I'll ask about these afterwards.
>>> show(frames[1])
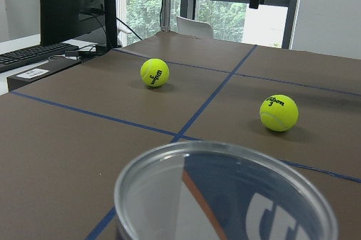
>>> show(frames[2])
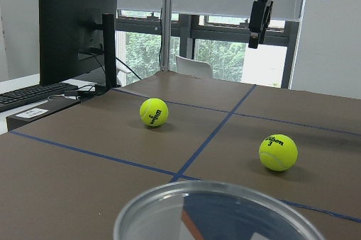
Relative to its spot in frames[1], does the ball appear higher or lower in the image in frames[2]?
lower

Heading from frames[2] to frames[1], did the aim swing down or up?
down

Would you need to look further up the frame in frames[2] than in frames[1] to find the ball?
no

